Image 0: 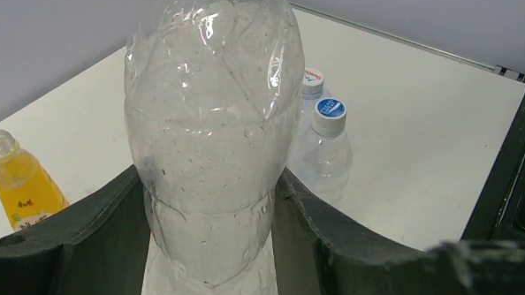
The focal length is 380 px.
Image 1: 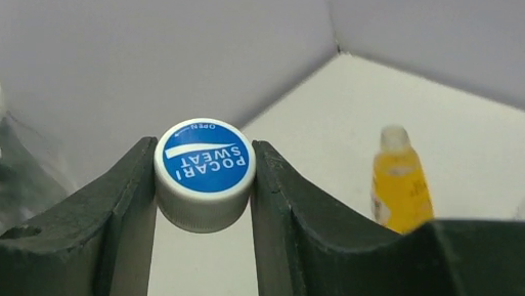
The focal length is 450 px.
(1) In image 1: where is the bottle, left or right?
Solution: Right
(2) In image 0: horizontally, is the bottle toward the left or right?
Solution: Left
